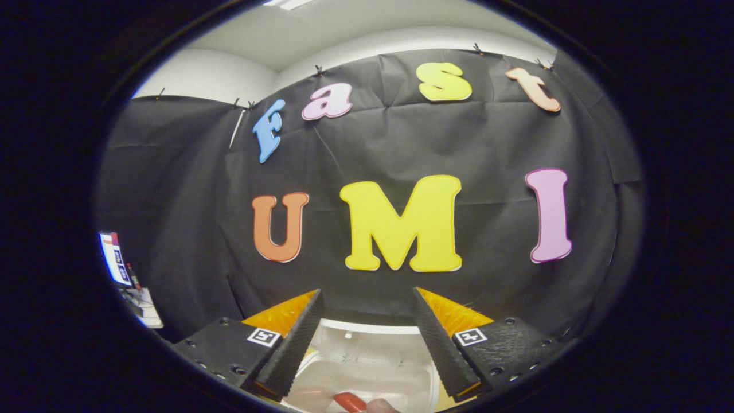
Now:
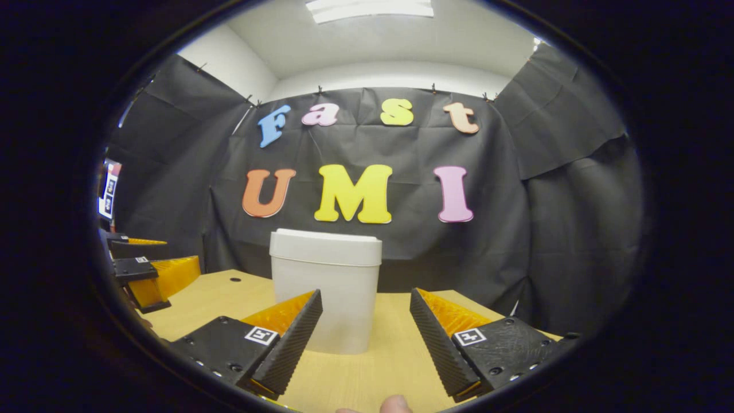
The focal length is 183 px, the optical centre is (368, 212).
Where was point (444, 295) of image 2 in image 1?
hidden
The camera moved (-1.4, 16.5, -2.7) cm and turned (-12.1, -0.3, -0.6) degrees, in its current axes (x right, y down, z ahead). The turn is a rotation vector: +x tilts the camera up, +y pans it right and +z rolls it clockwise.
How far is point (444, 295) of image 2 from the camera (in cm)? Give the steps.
In image 1: hidden, so can't triangulate
Depth by eye ~ 48.8 cm
